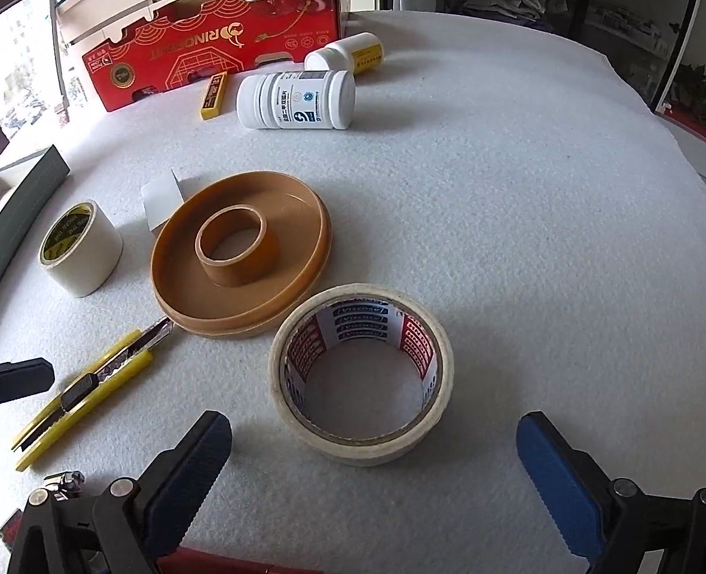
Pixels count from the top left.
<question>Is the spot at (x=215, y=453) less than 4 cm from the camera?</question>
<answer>nope</answer>
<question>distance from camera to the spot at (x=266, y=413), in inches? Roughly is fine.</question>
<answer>4 in</answer>
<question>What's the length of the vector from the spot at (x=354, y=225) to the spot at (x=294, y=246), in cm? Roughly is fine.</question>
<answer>3 cm</answer>
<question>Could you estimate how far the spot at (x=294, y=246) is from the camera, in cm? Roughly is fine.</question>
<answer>14 cm</answer>
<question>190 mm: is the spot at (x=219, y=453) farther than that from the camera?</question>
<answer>nope</answer>
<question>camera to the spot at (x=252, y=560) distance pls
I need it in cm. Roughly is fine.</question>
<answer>8 cm</answer>
